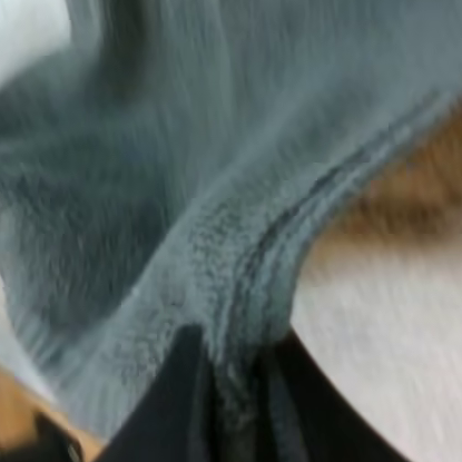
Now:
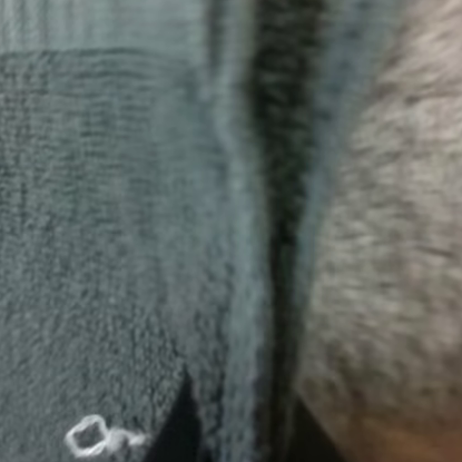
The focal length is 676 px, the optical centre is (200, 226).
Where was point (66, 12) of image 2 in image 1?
out of view
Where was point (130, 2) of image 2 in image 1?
out of view
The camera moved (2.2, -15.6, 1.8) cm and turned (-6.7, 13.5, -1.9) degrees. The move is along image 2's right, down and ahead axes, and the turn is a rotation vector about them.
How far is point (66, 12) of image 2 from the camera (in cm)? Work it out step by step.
Match in image 1: out of view, so can't triangulate
Estimated depth ≈ 15.5 cm
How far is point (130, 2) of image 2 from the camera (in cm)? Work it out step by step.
Match in image 1: out of view, so can't triangulate
Estimated depth ≈ 14.5 cm
